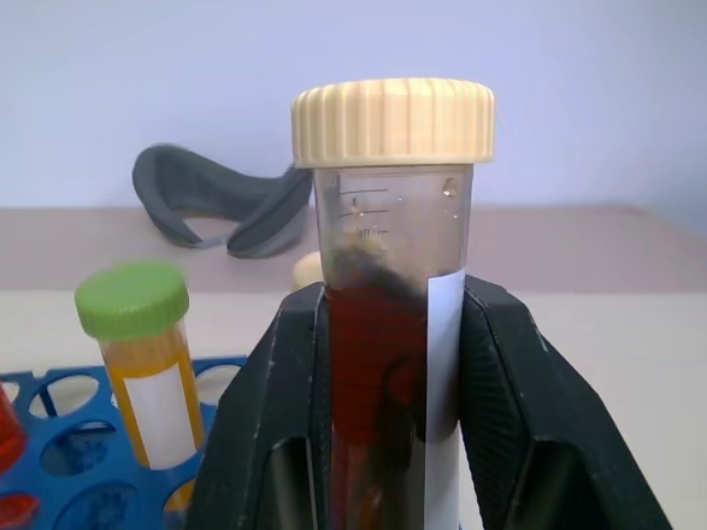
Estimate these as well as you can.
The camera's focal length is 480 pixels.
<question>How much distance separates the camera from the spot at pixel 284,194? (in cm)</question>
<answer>That's 44.4 cm.</answer>
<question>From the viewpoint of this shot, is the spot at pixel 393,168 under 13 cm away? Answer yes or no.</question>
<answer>yes</answer>
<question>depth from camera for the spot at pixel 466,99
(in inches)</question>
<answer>Around 2.8 in.</answer>
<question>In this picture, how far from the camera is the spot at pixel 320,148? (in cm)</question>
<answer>About 7.4 cm from the camera.</answer>
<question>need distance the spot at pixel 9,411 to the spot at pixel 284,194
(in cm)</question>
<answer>Best guess: 30.3 cm.</answer>
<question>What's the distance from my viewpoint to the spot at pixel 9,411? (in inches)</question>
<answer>Around 6.9 in.</answer>
